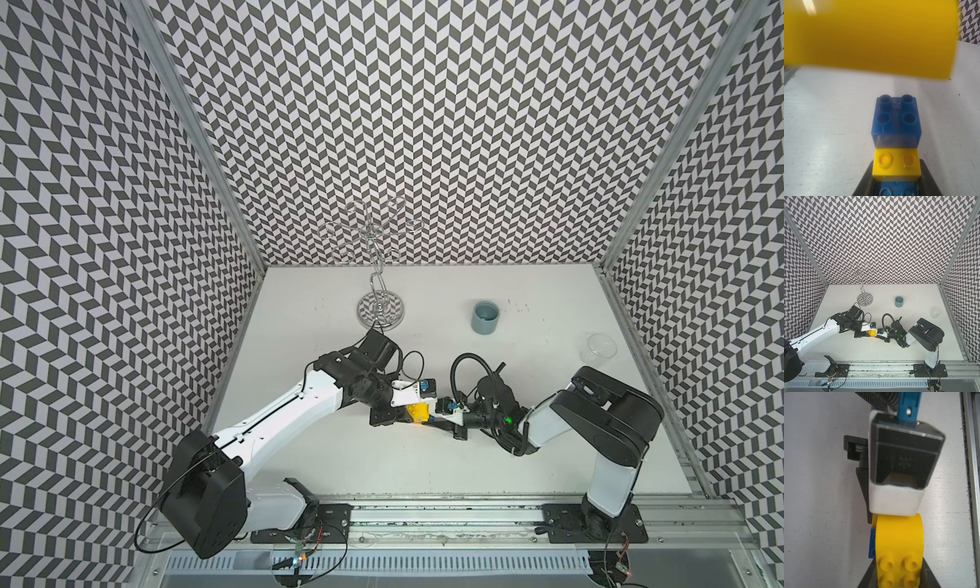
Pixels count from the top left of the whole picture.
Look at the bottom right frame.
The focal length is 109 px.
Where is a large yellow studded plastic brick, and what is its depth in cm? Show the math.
Pixel: (899, 541)
Opposite edges: (875, 550), (923, 550)
Apparent size = 923 - 875 = 48 px
Physical size ~ 3.2 cm
Distance from the camera = focal length * physical size / apparent size = 109 * 3.2 / 48 = 7.3 cm
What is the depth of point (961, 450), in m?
0.219
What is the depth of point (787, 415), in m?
0.230
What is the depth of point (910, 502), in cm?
6.5
